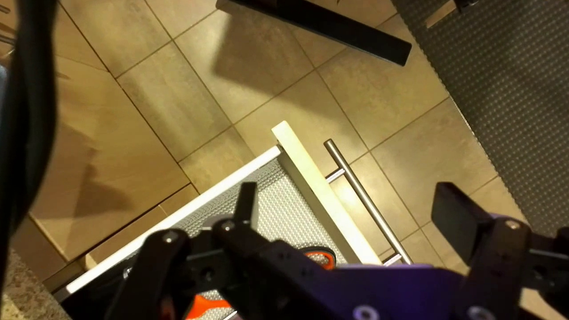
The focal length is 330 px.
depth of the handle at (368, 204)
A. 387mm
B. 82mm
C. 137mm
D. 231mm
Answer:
A. 387mm
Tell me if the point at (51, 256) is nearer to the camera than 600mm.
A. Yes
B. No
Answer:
A. Yes
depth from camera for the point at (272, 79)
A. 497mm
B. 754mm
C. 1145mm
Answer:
C. 1145mm
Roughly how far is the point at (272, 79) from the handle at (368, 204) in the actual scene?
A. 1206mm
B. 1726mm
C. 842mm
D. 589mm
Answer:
C. 842mm
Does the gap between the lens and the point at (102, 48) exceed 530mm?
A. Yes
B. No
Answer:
A. Yes
